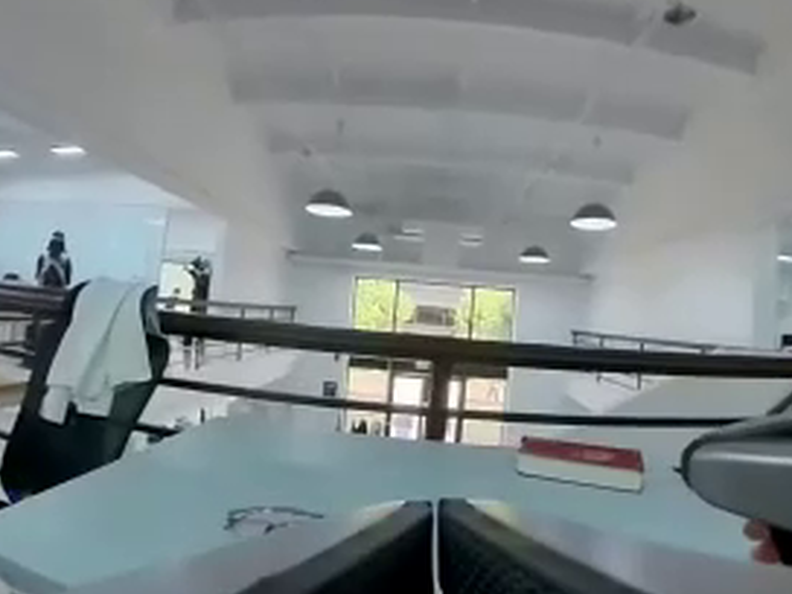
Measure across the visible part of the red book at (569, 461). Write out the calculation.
Physical span ~ 27.3 cm
Edges: (520, 455), (642, 472)
Span in pixels = sqrt((642 - 520)**2 + (472 - 455)**2) = 123 px
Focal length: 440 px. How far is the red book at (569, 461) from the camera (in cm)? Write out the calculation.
Distance = focal length * physical span / span in pixels = 440 * 27.3 / 123 = 97.7 cm
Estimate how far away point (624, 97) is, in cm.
469.5
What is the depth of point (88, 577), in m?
0.373
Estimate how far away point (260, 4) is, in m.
3.507
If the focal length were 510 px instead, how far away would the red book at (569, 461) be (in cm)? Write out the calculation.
Distance = focal length * physical span / span in pixels = 510 * 27.3 / 123 = 113.2 cm
